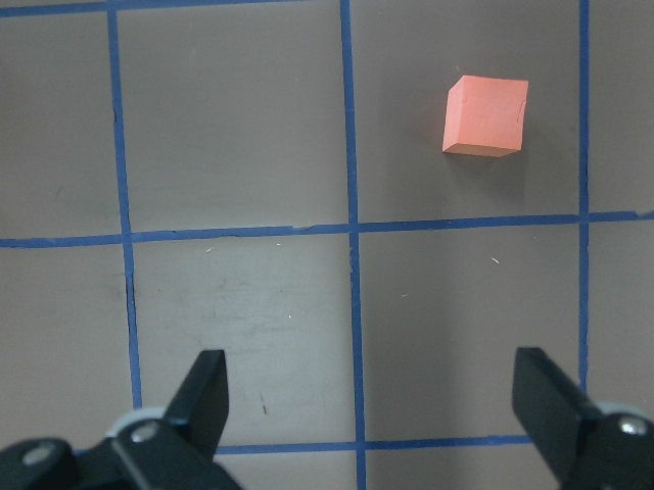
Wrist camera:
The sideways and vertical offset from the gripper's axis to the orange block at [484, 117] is 11.7 cm right and 9.3 cm up.
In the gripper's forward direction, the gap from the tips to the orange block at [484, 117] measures 30.2 cm.
